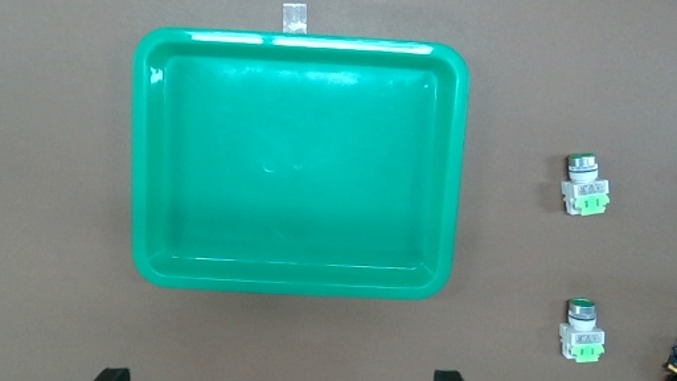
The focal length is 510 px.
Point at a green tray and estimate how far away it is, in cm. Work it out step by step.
Pixel: (299, 156)
Opposite edges: (132, 155), (460, 172)
Apparent size = √((460 − 132)² + (172 − 155)²) = 328 px
Physical size ≈ 33.1 cm
Depth = focal length × physical size / apparent size = 510 × 33.1 / 328 = 51.5 cm
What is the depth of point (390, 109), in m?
0.538
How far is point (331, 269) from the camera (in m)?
0.554
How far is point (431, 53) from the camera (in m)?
0.506
